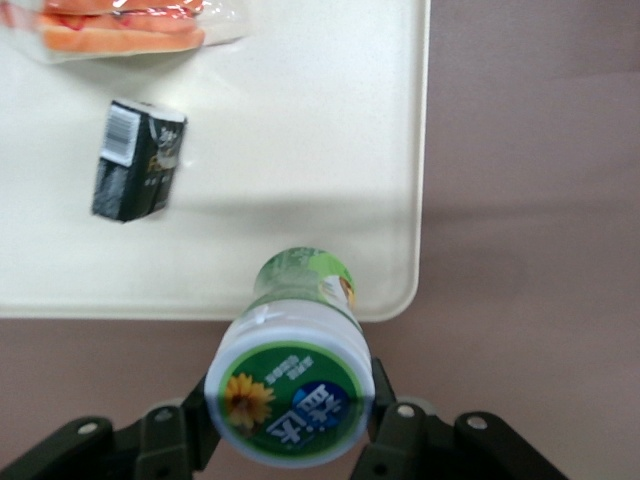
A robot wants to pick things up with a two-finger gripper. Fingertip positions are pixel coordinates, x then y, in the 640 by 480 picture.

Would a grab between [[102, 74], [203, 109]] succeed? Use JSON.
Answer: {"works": false, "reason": "blocked"}

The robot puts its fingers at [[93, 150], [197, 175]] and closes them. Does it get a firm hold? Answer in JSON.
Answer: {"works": true}

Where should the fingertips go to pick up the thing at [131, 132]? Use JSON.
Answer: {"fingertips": [[97, 149], [193, 173]]}

